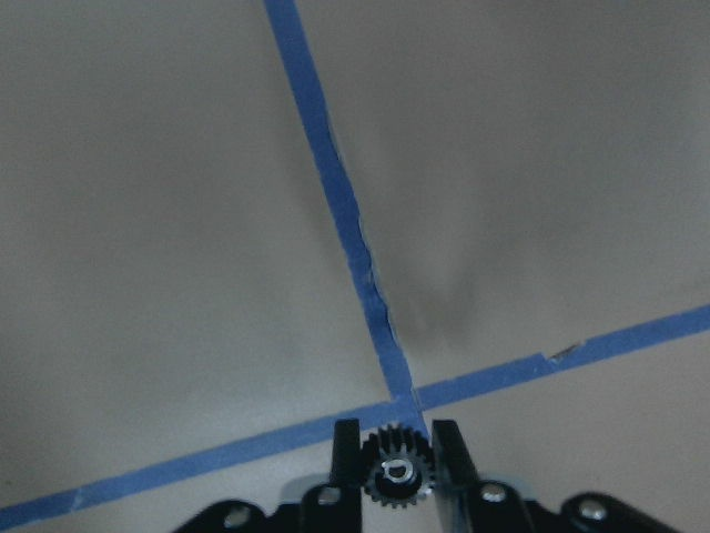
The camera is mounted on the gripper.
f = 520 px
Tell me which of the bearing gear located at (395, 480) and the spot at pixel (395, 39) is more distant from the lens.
The spot at pixel (395, 39).
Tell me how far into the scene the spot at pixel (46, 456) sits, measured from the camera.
Roughly 20.5 centimeters.
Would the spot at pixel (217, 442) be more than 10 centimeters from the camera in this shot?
Yep.
